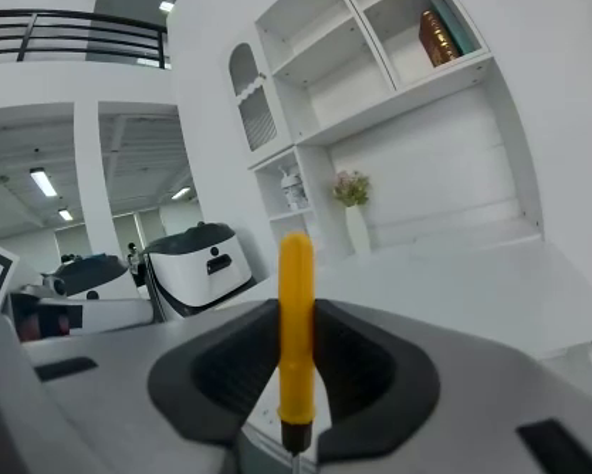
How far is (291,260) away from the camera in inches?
4.33

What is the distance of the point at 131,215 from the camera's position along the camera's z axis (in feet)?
15.49

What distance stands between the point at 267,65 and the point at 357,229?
0.73m

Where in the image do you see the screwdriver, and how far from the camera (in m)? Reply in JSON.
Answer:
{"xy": [294, 315], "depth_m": 0.109}

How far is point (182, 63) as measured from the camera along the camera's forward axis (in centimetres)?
137.6

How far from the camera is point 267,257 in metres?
1.38

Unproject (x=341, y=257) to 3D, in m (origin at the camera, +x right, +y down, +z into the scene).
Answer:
(0.180, 0.084, 0.851)

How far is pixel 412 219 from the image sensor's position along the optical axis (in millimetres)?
762

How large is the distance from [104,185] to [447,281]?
1921mm

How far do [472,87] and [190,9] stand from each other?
223.1cm

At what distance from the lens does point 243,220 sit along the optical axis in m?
1.42

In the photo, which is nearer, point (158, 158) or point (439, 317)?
point (439, 317)

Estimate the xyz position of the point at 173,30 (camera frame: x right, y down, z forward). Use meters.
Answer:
(-1.283, -2.021, 1.355)

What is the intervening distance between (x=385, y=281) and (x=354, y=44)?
0.82 metres

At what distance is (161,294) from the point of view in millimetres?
1069

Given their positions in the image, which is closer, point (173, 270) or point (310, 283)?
point (310, 283)

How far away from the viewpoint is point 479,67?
32.9cm

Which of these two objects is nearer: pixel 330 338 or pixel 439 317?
pixel 330 338
